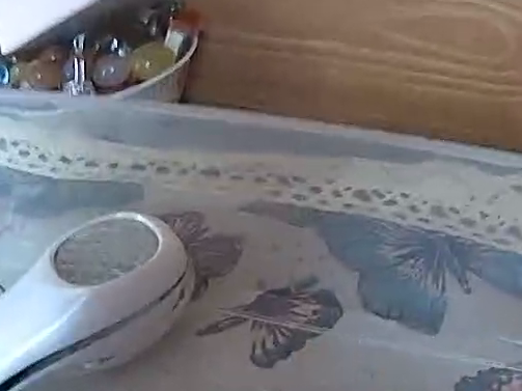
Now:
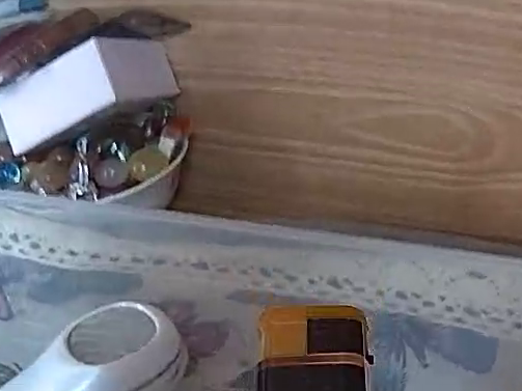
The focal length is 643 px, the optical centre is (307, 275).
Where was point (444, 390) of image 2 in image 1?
[489, 320]
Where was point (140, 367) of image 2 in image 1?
[139, 290]
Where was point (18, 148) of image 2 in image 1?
[7, 48]
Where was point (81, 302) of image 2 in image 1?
[74, 215]
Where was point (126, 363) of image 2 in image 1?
[122, 284]
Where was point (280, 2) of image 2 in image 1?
out of view
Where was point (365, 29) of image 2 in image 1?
out of view
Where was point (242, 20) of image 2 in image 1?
out of view
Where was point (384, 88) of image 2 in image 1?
out of view
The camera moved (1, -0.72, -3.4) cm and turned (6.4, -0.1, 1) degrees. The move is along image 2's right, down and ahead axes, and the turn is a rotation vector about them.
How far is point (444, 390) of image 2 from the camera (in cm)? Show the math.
Match in image 1: (489, 320)
Lens distortion: too large to triangulate
Depth by eye ≈ 25.1 cm
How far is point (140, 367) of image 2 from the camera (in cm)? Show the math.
Match in image 1: (139, 290)
Lens distortion: small
Without the rotation = (139, 290) rotated by (-6.4, 0.1, -1) degrees = (140, 365)
Shift in y = 365 − 367 = -2 px, too small to triangulate
Depth by eye ≈ 22.1 cm
